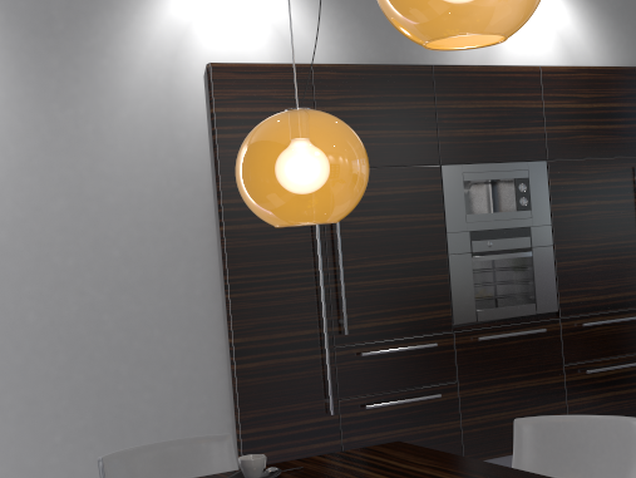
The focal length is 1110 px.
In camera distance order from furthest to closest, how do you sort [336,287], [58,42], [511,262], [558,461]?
[511,262]
[336,287]
[58,42]
[558,461]

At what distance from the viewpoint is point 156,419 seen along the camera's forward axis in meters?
5.86

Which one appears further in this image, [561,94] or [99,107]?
[561,94]

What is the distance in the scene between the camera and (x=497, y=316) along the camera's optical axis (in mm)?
6750

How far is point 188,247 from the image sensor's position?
19.6 feet

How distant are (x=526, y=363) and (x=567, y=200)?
1.08 meters

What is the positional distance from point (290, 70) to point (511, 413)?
2471 millimetres

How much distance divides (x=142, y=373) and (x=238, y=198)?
106 cm

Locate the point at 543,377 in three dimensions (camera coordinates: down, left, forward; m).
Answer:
(0.86, -1.41, 6.88)

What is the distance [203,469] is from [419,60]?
3.36 meters

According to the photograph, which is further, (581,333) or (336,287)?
(581,333)

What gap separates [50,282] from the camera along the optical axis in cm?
566

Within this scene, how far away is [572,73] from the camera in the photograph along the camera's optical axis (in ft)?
23.2

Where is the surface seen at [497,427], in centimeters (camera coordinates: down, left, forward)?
(115, -109, 672)

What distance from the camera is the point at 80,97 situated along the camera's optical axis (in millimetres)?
5769

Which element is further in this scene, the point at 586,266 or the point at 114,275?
the point at 586,266

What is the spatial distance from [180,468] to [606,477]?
1.52 m

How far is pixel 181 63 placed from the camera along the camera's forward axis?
601 centimetres

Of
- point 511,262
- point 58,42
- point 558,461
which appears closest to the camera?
point 558,461

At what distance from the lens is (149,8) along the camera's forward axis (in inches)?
234

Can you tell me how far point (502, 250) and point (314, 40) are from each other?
1.73m

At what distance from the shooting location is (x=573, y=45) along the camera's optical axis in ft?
23.5

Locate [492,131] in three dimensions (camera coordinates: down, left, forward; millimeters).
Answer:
(-662, -1071, 6790)
